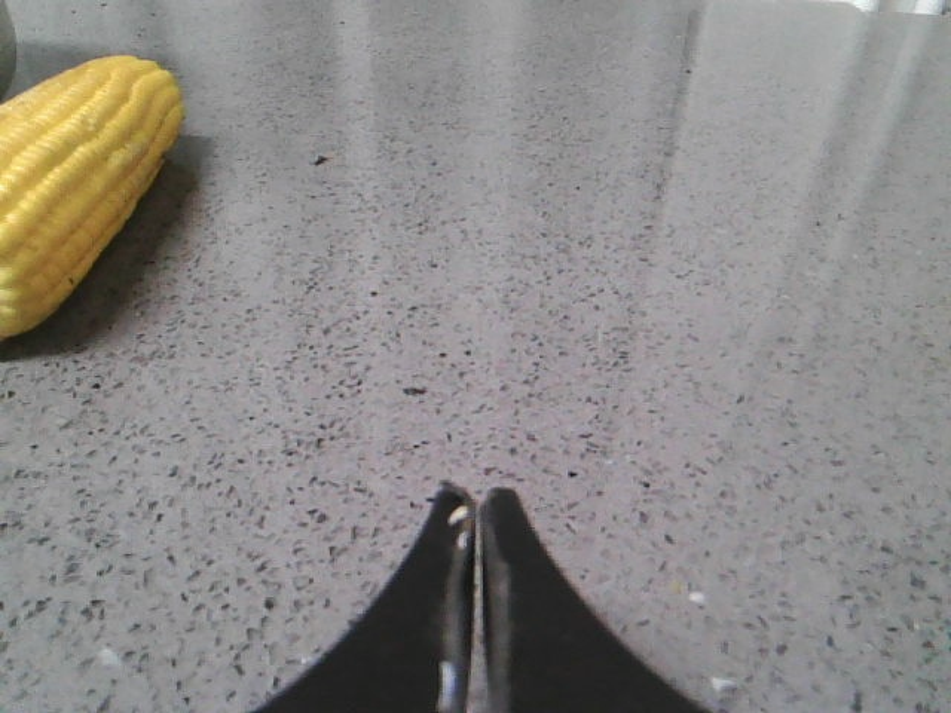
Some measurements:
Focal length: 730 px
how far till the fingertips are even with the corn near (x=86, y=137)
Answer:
Still 14.2 centimetres.
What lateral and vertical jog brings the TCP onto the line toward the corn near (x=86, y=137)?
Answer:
12.3 centimetres to the left and 5.0 centimetres up to line up with the corn near (x=86, y=137).
